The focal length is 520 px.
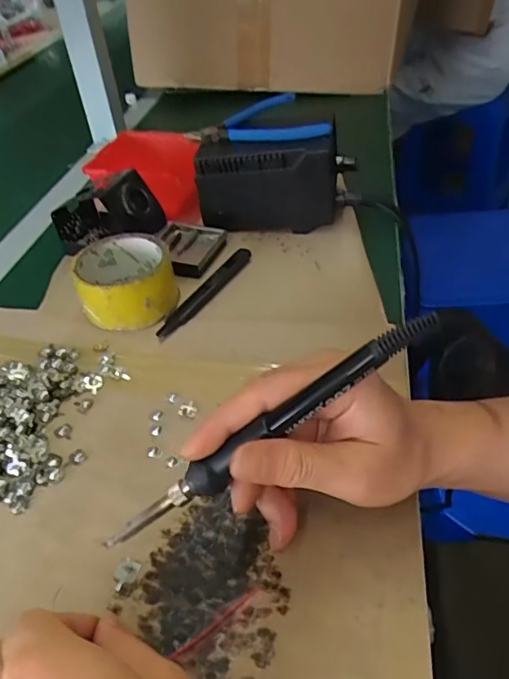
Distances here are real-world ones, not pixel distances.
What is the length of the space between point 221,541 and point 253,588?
0.033m

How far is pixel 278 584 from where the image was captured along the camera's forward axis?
0.284 meters

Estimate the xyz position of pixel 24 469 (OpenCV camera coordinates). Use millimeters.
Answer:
(-153, 87, 347)

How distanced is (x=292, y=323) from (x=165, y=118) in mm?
709

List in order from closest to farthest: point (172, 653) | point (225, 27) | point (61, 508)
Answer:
point (172, 653), point (61, 508), point (225, 27)

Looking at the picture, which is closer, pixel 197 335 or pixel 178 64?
pixel 197 335

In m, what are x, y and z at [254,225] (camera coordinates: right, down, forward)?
(0.000, -0.123, 0.563)

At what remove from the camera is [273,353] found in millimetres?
416

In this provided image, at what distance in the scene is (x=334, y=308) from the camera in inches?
17.92

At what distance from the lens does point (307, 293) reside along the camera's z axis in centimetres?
47.2

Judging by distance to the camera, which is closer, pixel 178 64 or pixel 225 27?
pixel 225 27

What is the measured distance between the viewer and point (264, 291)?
1.573ft

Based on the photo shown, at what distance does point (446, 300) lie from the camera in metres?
1.198

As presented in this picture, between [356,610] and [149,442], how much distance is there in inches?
6.68

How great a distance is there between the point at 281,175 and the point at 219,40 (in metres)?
0.479

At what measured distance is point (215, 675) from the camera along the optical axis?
254 millimetres

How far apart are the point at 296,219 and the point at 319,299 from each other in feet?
0.387

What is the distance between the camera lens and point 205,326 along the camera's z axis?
1.470 feet

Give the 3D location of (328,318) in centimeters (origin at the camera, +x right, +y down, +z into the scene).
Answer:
(6.3, -1.8, 44.6)

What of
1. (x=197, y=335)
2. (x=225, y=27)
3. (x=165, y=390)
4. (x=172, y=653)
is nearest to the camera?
(x=172, y=653)

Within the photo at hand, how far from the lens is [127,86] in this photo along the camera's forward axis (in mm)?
937

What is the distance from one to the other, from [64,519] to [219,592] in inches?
4.30

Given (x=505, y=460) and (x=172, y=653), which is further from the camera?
(x=505, y=460)
